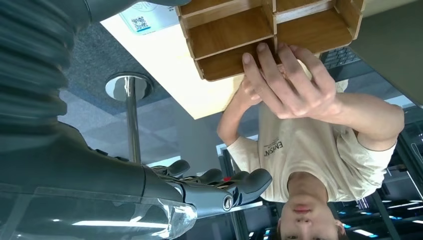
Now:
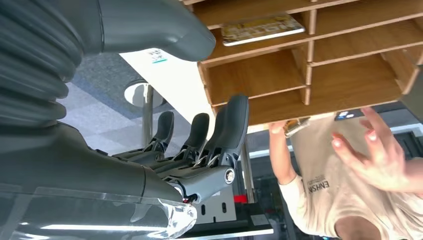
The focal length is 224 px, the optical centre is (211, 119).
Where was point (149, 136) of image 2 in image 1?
[135, 131]
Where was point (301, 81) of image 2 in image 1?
[269, 32]
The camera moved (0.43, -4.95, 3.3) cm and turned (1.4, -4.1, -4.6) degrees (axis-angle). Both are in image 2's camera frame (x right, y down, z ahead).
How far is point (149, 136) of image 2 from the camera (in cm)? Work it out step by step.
Same point in image 1: (135, 131)
Lens distortion: small
Corrected for the turn = (135, 131) rotated by (-1.4, 4.1, 4.6) degrees = (151, 131)
Disparity in y = 131 - 136 = -5 px, too small to triangulate
Depth ≈ 146.4 cm
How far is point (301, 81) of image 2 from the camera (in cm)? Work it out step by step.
Same point in image 1: (269, 32)
Lens distortion: small
Corrected for the turn = (269, 32) rotated by (-1.4, 4.1, 4.6) degrees = (293, 42)
Disparity in y = 42 - 81 = -39 px
Pixels from centre = 42 - 119 = -77 px
Depth = (focal length * move down - pixels from centre * move ahead) / disparity = (224 * (-4.95) - (-77) * 3.3) / (-39) = (-1108.8 - (-254.1)) / (-39) = -854.7 / (-39) = 21.9 cm
